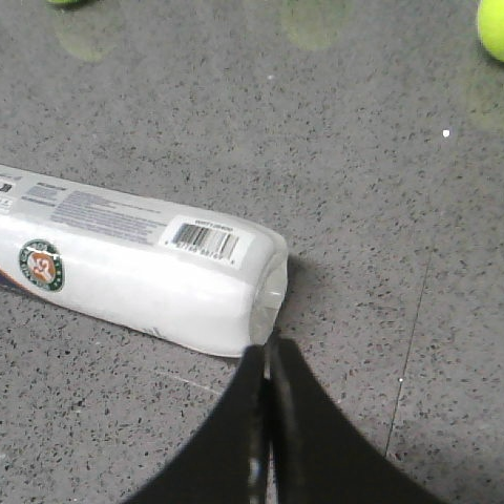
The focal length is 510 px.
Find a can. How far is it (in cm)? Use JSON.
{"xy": [193, 277], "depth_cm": 23.5}
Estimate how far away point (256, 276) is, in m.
0.237
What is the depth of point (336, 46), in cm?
43.2
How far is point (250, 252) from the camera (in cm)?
23.9
